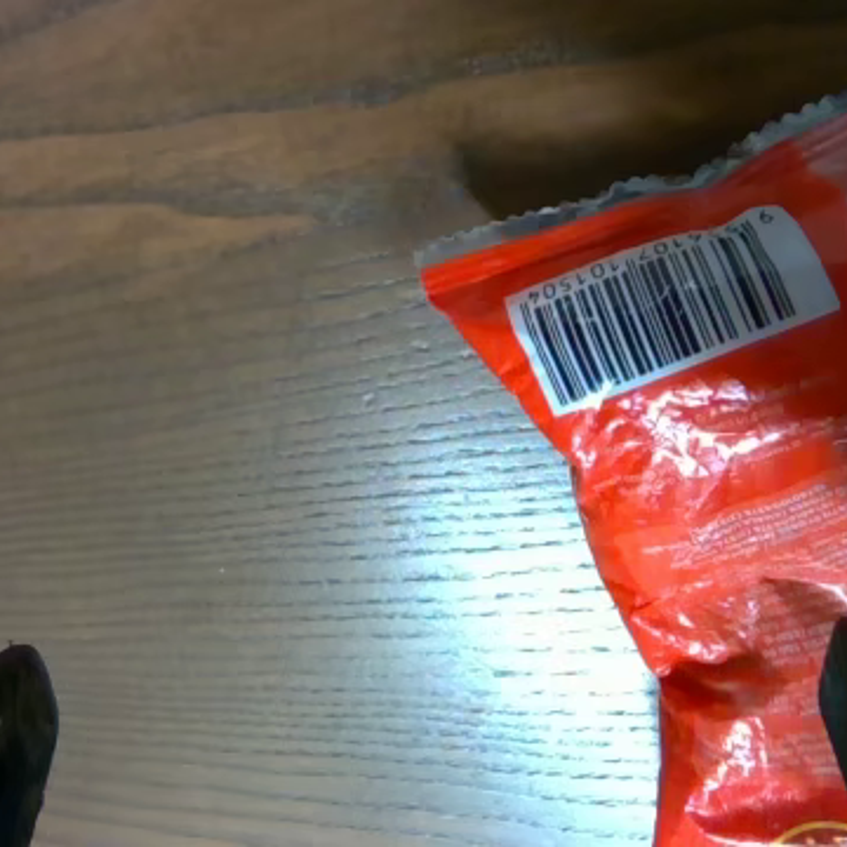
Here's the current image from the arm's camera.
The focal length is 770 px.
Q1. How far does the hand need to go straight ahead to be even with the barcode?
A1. around 3.8 cm

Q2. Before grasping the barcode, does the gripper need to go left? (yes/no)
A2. no

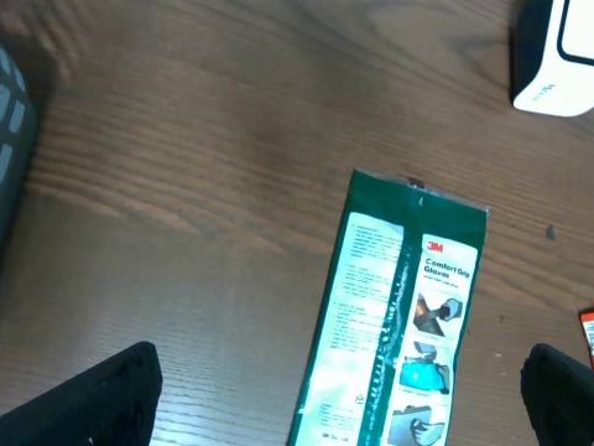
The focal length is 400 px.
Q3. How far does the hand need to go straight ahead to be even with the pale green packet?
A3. around 20.3 cm

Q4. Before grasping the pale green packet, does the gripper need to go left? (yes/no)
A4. no

